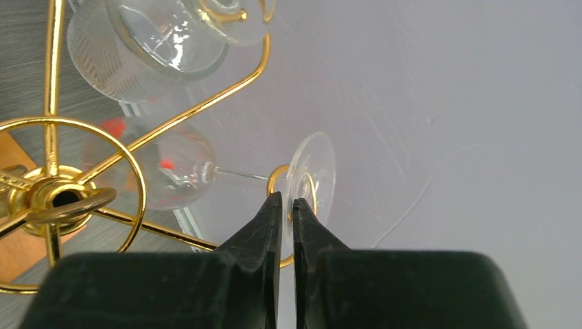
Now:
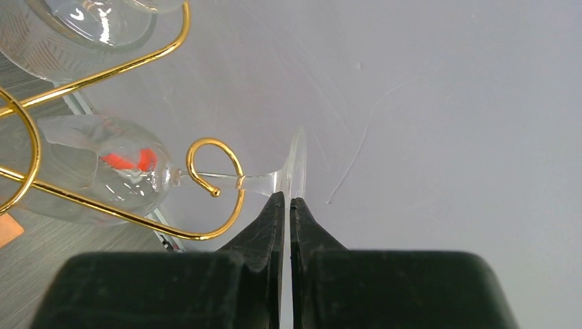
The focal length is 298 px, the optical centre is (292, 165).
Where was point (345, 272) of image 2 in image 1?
on the gripper
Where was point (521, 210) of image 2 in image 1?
out of view
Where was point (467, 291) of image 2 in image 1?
on the gripper
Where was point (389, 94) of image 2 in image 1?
[459, 154]
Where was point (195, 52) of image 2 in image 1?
[257, 85]
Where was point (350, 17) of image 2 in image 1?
[427, 73]
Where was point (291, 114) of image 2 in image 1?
[347, 156]
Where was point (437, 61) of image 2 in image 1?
[520, 128]
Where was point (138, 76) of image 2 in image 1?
[197, 100]
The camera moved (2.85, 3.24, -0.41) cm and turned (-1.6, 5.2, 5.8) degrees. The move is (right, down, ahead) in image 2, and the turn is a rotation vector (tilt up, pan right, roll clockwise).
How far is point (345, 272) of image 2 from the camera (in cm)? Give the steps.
In image 1: it moves with the camera, so can't triangulate
Estimated depth ≈ 3.3 cm
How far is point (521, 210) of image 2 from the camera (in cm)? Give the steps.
In image 1: out of view, so can't triangulate
Estimated depth ≈ 26.1 cm
